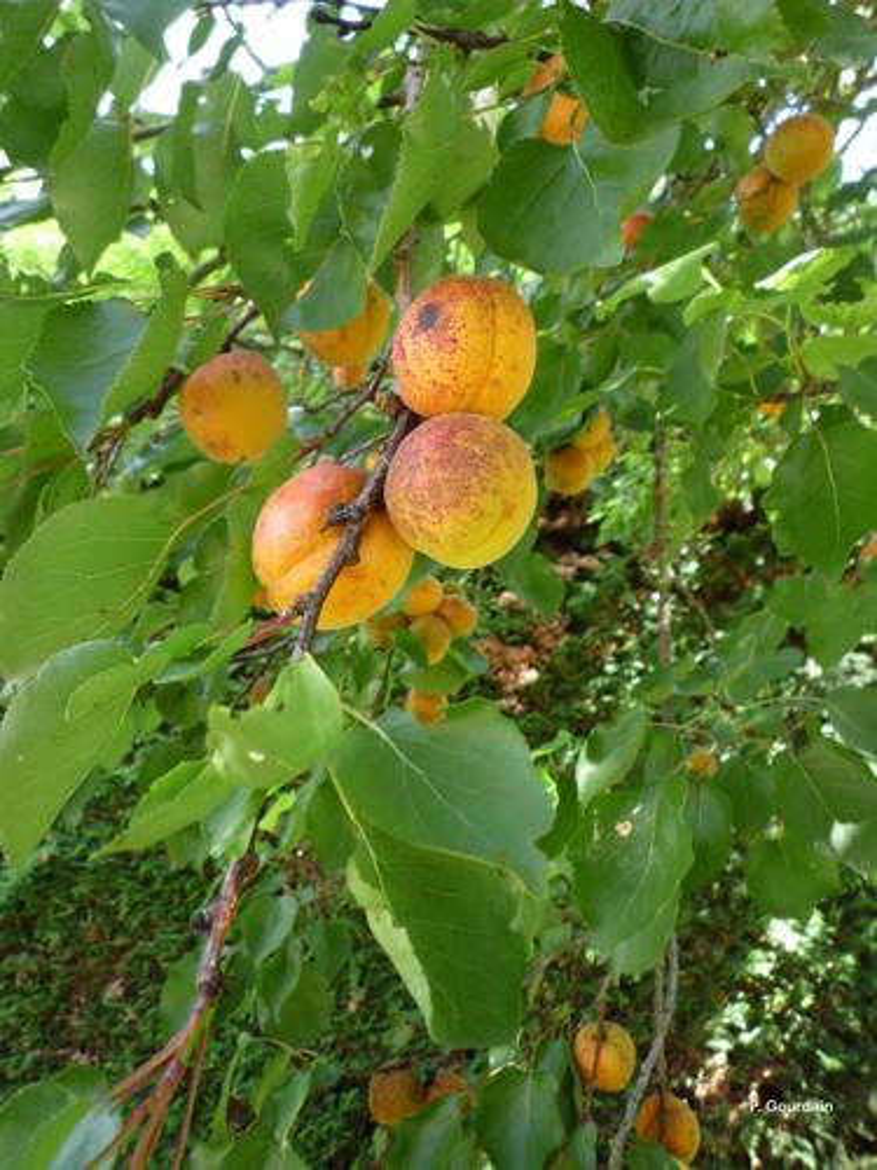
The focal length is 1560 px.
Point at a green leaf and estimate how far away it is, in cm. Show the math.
Location: (419, 162)
Endpoints: (373, 270), (447, 83)
Size in pixels = sqrt((447 - 373)^2 + (270 - 83)^2) = 201 px
Actual size ≈ 5.5 cm
Distance from the camera = focal length * actual size / size in pixels = 1560 * 5.5 / 201 = 42.7 cm
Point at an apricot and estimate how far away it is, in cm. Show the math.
Location: (314, 544)
Endpoints: (272, 494), (384, 604)
Size in pixels = sqrt((384 - 272)^2 + (604 - 494)^2) = 157 px
Actual size ≈ 4.4 cm
Distance from the camera = focal length * actual size / size in pixels = 1560 * 4.4 / 157 = 43.7 cm
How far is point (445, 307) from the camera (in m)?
0.445
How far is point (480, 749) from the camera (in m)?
0.404
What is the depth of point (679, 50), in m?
0.417
